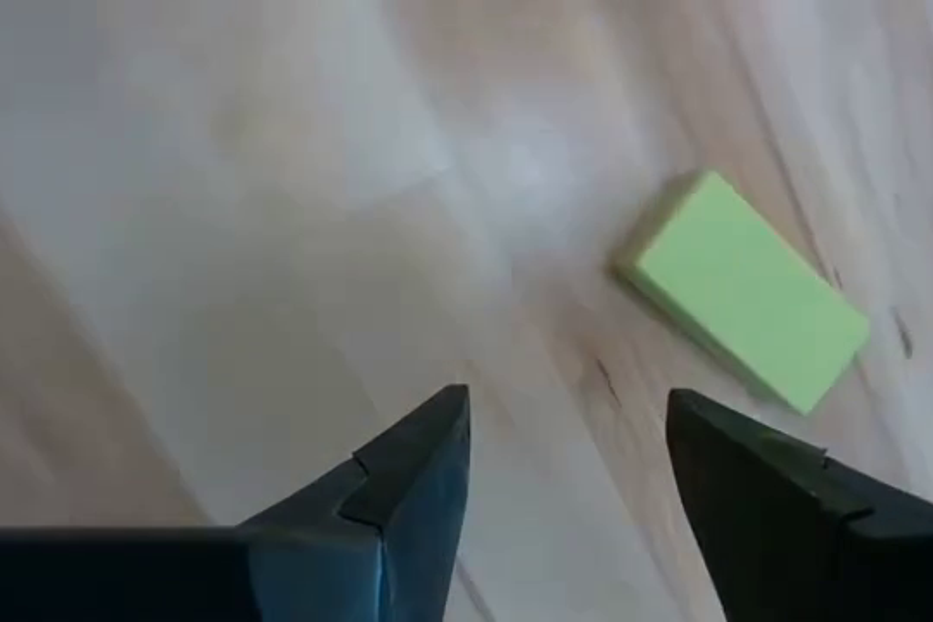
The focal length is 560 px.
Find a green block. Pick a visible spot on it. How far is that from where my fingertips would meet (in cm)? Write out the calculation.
Where the fingertips would meet: pixel (572, 408), depth: about 10.9 cm
Green block: pixel (747, 289), depth: about 13.6 cm
Ahead = object depth - fingertip depth = 13.6 - 10.9 = 2.7 cm
Right of the fingertips: about 4.5 cm
Down from the fingertips: about -2.4 cm
Straight-line distance = sqrt(ahead^2 + right^2 + down^2) = sqrt(2.7^2 + 4.5^2 + (-2.4)^2) = 5.8 cm
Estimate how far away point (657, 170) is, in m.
0.14
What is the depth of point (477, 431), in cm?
13.6
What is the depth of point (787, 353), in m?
0.14
